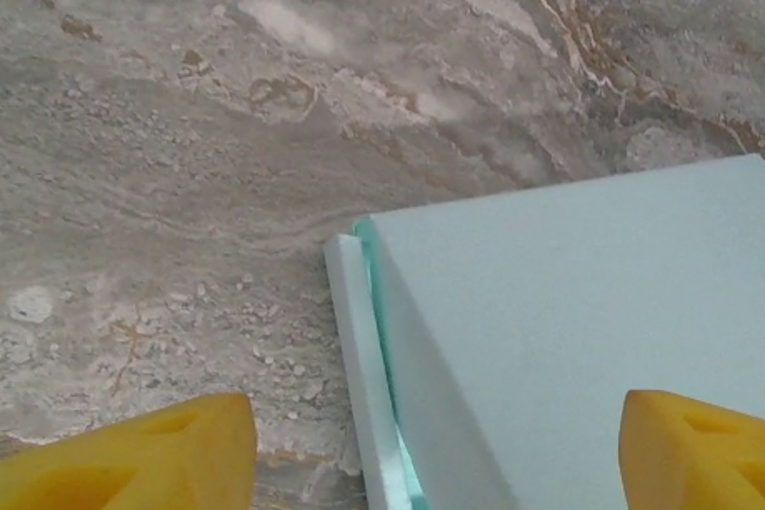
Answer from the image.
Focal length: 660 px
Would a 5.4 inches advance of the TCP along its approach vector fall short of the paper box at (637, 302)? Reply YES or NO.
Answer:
NO.
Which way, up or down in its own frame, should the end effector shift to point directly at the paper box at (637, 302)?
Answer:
Down.
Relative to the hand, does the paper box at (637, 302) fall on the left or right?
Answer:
Right.
